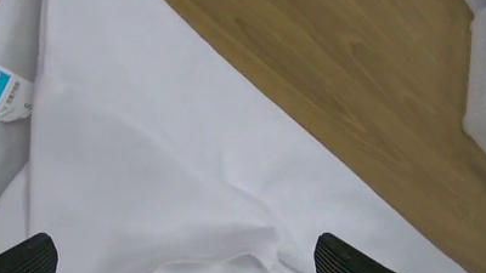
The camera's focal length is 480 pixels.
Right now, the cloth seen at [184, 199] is 15.8 cm from the gripper tips.
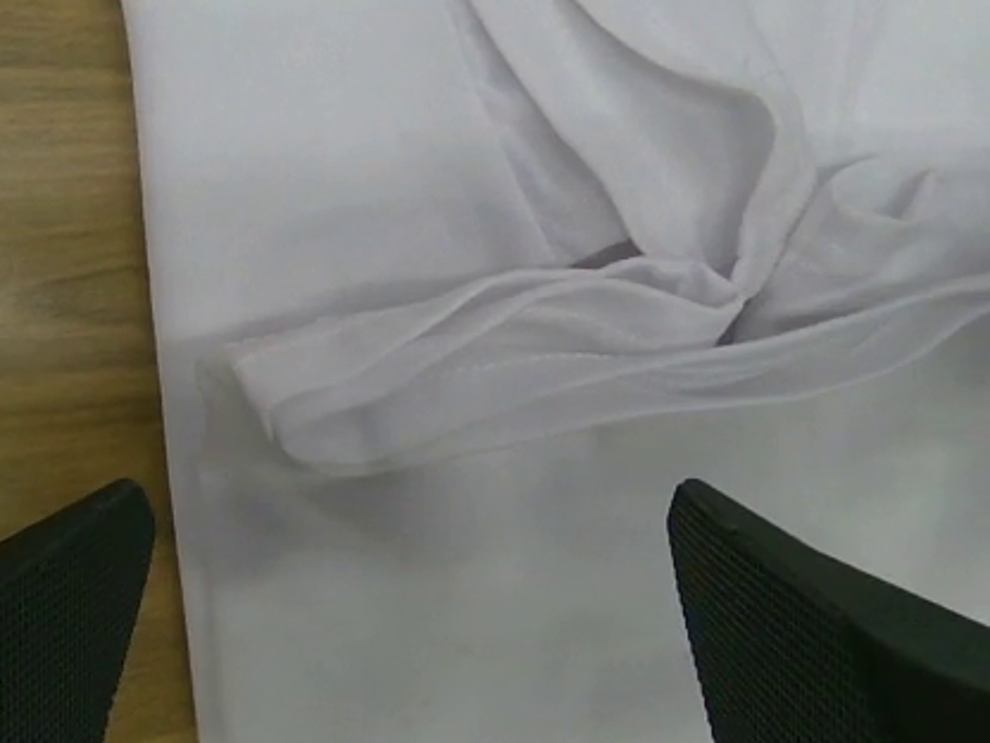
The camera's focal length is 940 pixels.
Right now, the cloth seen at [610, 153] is 10.5 cm from the gripper tips.
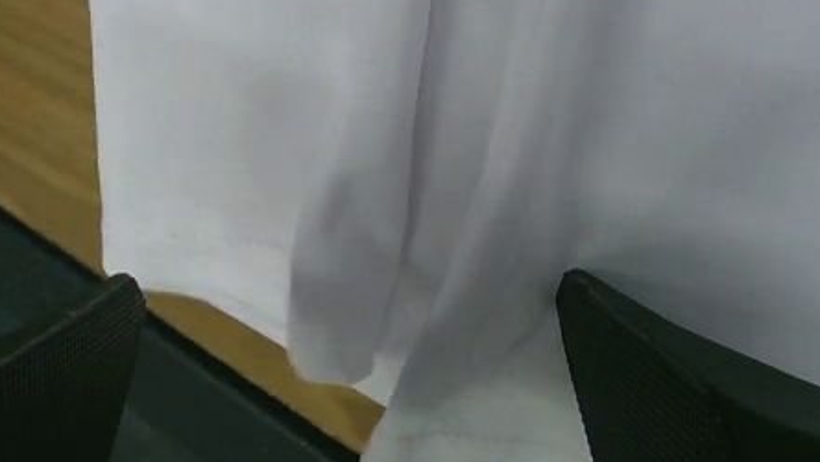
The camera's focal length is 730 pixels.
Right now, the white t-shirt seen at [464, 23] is 5.8 cm from the gripper tips.
